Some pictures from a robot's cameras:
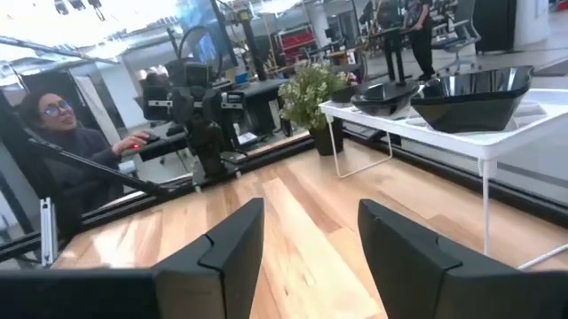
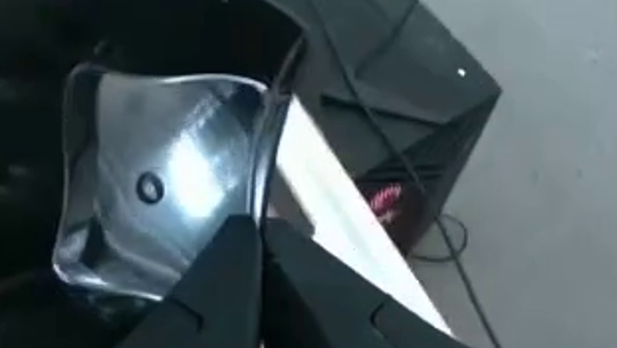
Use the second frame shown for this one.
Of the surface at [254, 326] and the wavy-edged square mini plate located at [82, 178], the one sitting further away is the wavy-edged square mini plate located at [82, 178].
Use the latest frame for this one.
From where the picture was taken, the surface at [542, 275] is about 46.9 in away.
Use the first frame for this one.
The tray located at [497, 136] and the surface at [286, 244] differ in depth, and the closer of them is the tray located at [497, 136].
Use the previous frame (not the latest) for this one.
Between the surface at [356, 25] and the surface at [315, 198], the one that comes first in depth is the surface at [315, 198].
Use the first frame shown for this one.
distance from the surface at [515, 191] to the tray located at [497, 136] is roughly 7.2 in
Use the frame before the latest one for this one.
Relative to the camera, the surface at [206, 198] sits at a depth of 23.1 in.
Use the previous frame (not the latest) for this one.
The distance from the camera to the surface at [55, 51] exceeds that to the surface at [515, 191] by 98.1 in.
